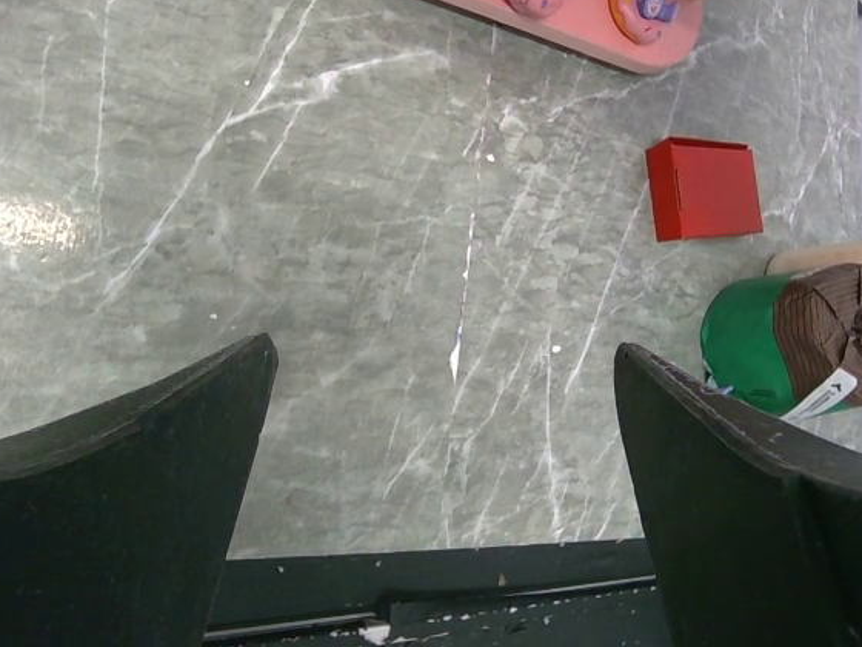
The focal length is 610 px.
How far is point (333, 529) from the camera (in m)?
0.328
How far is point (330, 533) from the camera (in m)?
0.326
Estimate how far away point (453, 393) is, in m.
0.380
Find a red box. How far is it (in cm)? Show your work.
Pixel: (702, 181)
Edge pixels: (698, 139), (710, 236)
Size in the image = √((710 − 698)² + (236 − 139)²) = 98 px
Actual size ≈ 8.5 cm
Depth = focal length × actual size / size in the image = 610 × 8.5 / 98 = 52.9 cm
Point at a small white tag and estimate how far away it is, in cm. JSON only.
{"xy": [839, 385], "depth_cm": 44.5}
